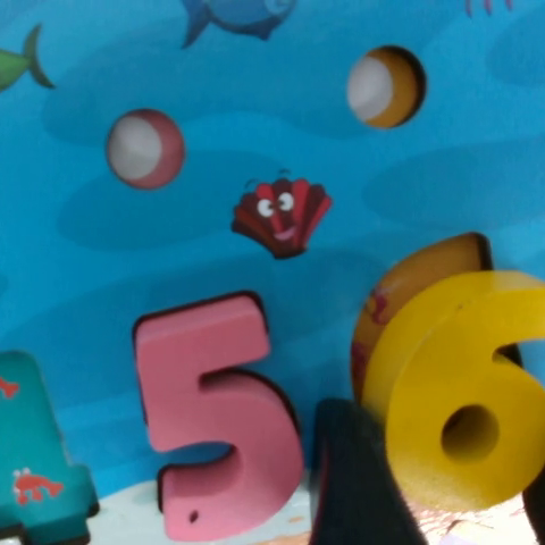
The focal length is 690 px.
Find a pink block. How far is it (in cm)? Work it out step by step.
Location: (223, 499)
Edge pixels: (149, 431), (286, 407)
Apparent size = √((286 − 149)² + (431 − 407)²) = 139 px
Real size ≈ 2.3 cm
Depth = focal length × real size ÷ apparent size = 690 × 2.3 ÷ 139 = 11.4 cm
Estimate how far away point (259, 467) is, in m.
0.116
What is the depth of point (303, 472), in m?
0.090
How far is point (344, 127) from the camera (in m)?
0.112
